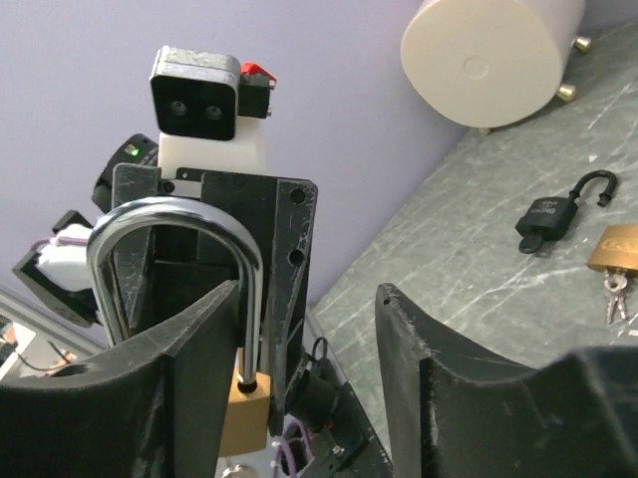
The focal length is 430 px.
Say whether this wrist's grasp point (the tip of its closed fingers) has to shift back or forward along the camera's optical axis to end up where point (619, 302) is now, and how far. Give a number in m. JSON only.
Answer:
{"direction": "forward", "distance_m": 0.238}

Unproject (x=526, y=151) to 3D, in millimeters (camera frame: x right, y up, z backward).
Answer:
(315, 132, -647)

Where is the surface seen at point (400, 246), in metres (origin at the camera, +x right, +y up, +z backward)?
(0.141, -0.013, -0.751)

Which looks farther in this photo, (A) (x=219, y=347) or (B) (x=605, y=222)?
(B) (x=605, y=222)

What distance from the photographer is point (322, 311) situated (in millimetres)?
821

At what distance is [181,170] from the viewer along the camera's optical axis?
23.6cm

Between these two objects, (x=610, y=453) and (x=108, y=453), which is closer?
(x=610, y=453)

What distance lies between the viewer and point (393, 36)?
77.6 centimetres

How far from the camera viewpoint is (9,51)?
0.654 metres

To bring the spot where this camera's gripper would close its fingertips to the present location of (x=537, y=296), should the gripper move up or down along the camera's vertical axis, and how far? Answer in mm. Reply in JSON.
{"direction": "down", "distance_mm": 44}

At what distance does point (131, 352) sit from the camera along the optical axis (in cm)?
8.5

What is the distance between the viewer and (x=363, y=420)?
545 mm

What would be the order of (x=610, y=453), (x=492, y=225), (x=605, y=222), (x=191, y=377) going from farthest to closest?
(x=492, y=225)
(x=605, y=222)
(x=191, y=377)
(x=610, y=453)

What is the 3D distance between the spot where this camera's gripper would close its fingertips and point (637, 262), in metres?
0.374

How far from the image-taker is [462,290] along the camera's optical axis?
56.2 cm

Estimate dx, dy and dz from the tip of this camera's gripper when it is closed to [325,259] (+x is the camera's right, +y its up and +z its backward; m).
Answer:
(0.016, -0.022, -0.712)

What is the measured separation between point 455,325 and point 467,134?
0.441m

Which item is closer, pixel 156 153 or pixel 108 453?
pixel 108 453

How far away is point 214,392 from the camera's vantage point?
0.106 metres

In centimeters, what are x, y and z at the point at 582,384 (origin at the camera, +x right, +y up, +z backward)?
(2.0, -1.1, -3.3)

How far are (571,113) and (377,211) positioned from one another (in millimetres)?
372

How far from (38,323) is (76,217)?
1.118 ft

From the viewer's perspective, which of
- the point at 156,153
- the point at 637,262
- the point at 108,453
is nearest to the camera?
the point at 108,453

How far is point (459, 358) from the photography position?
0.257ft

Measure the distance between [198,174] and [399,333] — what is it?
17.5 cm

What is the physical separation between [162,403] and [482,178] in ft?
2.279

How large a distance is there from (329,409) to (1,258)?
0.597m
